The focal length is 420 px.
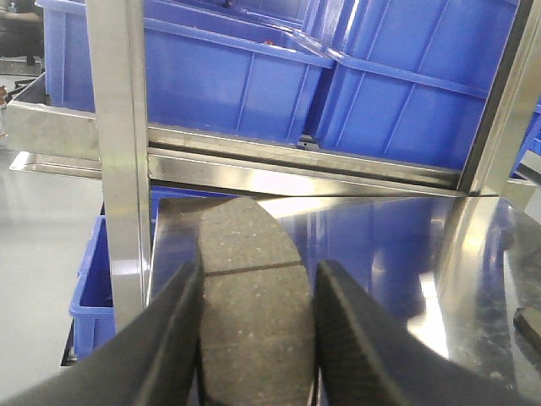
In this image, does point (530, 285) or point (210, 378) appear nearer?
point (210, 378)

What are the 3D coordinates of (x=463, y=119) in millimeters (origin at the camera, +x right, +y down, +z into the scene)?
(380, -121, 783)

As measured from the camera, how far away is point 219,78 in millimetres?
704

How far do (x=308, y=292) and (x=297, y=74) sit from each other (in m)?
0.66

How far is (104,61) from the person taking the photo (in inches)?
20.84

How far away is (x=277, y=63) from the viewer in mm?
709

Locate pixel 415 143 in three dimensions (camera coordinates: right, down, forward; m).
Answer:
(0.294, -0.078, 0.793)

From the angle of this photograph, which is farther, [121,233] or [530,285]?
[121,233]

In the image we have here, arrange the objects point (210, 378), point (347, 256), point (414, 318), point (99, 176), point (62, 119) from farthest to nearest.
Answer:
point (99, 176) → point (62, 119) → point (347, 256) → point (414, 318) → point (210, 378)

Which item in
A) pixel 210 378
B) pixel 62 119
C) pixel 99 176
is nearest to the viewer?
pixel 210 378

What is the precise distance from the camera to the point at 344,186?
70.1 cm

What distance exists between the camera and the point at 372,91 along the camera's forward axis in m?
0.73

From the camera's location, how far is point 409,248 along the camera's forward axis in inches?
22.62

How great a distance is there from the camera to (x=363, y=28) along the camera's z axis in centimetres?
67.8

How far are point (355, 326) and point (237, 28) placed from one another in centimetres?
96.6

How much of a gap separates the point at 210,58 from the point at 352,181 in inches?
12.38

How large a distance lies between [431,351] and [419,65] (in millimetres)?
725

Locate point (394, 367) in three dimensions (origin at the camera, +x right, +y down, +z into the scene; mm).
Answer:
(21, 29, 67)

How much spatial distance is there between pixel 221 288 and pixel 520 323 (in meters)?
0.47

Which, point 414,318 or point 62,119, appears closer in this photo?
point 414,318

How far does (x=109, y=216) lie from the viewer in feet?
2.03

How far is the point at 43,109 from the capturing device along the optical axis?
1.931 ft

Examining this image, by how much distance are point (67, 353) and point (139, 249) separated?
460 millimetres
